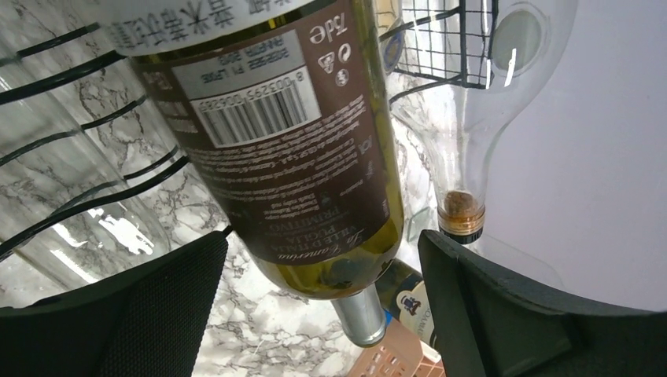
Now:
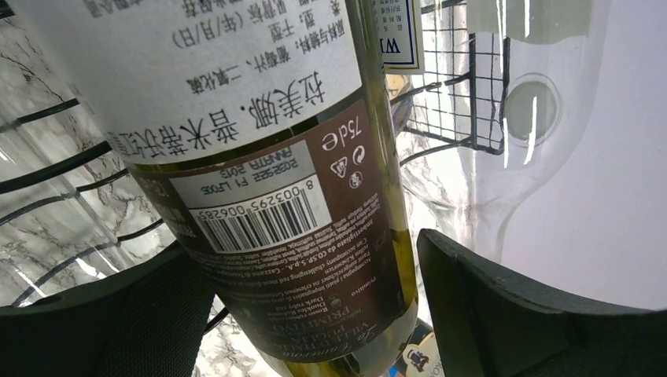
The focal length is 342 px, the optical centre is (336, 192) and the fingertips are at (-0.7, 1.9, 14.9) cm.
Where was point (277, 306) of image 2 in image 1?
[272, 203]
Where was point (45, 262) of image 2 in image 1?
[53, 200]
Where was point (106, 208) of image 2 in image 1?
[107, 149]
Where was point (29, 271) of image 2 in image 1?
[36, 211]
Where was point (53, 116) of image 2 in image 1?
[49, 52]
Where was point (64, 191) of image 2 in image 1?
[70, 126]
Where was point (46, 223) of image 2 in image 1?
[51, 162]
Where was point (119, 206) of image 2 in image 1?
[119, 148]
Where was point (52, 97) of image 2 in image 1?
[45, 33]
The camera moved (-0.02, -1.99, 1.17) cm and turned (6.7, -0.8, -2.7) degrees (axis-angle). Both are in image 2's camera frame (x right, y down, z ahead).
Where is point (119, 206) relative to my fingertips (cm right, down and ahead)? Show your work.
Match in image 1: (119, 148)
Lens distortion: small, but the shift is too small to rely on once the turn is undone
Estimated depth: about 21.2 cm
Right of the camera: about -13.7 cm
Down from the camera: about 0.9 cm
Offset = (right, down, depth) - fingertips = (-13.7, 0.9, 21.2) - (-0.7, 1.9, 14.9) = (-13.0, -1.0, 6.3) cm
If I closed now, would that point be between the fingertips? no
